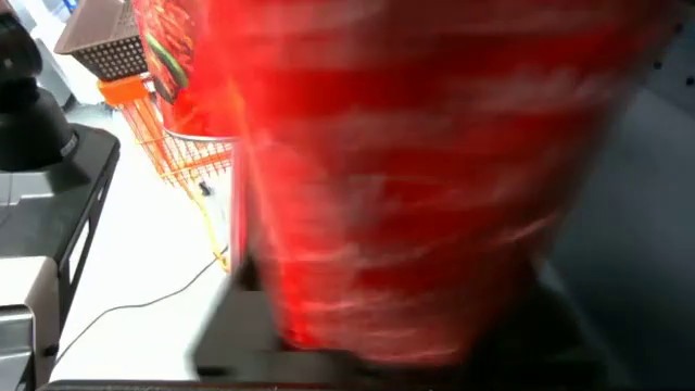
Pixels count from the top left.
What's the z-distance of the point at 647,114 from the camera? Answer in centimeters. I'd estimate 24.8 centimeters.
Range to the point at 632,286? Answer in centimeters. Close to 16.6 centimeters.
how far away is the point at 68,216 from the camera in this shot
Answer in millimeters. Somewhere near 375 millimeters.
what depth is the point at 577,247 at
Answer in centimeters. Roughly 18.3 centimeters from the viewpoint.
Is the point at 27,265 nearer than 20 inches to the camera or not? Yep.
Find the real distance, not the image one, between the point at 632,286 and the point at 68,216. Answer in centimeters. 47.4 centimeters or so.
